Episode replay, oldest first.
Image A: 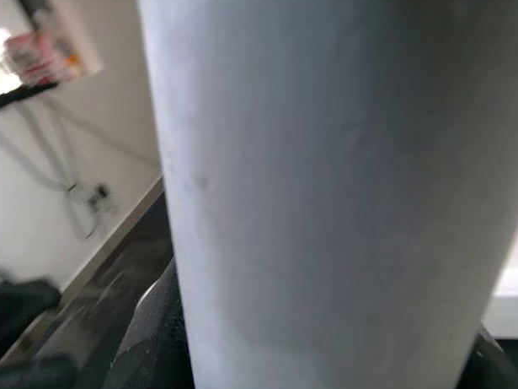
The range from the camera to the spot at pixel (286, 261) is 50 mm.
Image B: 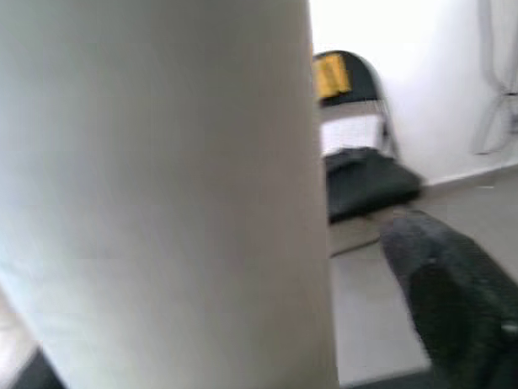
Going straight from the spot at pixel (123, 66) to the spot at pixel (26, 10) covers 14 mm.
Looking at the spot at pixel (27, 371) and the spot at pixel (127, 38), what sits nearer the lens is the spot at pixel (127, 38).
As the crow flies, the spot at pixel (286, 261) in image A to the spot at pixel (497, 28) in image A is 38 mm.
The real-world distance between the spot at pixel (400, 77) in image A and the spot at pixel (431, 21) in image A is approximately 6 mm.
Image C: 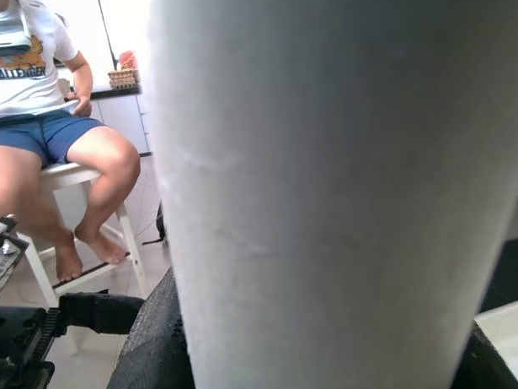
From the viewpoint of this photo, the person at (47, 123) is 1080 mm away.
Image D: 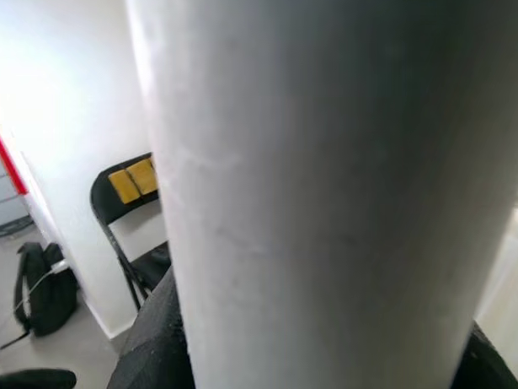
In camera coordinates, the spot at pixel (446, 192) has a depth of 47 mm.
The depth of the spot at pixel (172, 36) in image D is 45 mm.
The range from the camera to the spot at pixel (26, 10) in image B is 42 mm.
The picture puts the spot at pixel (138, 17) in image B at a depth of 38 mm.
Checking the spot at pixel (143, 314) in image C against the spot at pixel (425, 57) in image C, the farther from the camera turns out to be the spot at pixel (143, 314) in image C.
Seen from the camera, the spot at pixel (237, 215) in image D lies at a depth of 50 mm.
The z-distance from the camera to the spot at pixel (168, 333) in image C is 64 mm.
